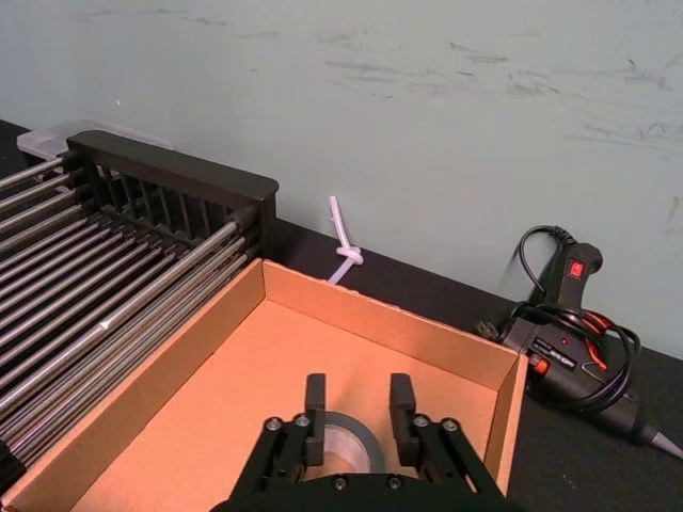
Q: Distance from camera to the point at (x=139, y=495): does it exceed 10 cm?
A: yes
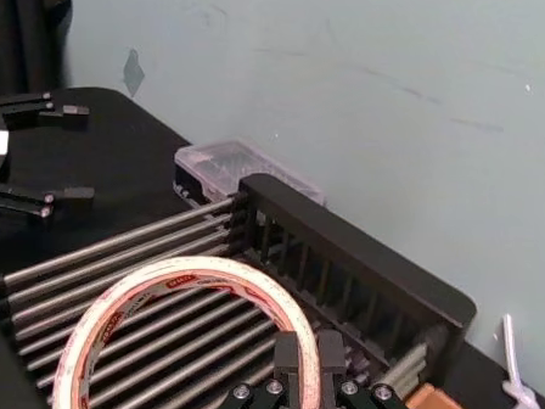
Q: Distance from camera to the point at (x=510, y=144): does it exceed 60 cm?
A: no
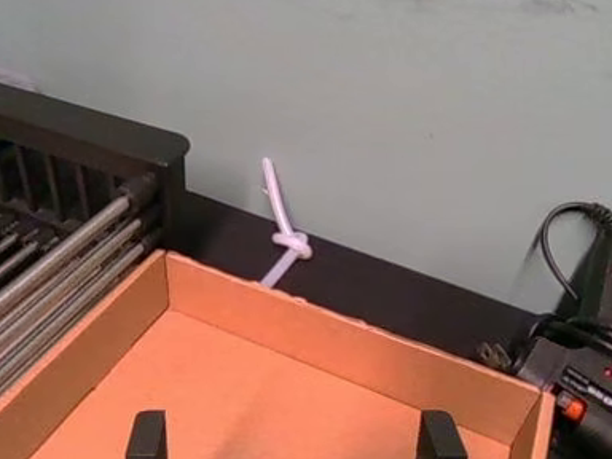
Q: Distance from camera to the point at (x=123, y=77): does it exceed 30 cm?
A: yes
